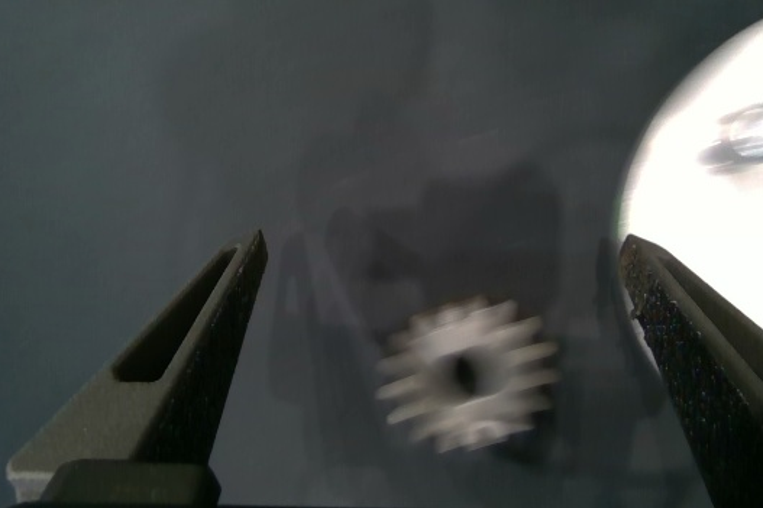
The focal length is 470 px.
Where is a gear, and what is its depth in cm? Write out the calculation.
Location: (437, 369)
Edges: (450, 306), (485, 445)
Apparent size = √((485 - 450)² + (445 - 306)²) = 143 px
Real size ≈ 4.7 cm
Distance = focal length · real size / apparent size = 470 · 4.7 / 143 = 15.4 cm
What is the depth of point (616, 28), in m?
0.139
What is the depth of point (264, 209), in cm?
15.4
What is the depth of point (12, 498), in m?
0.174
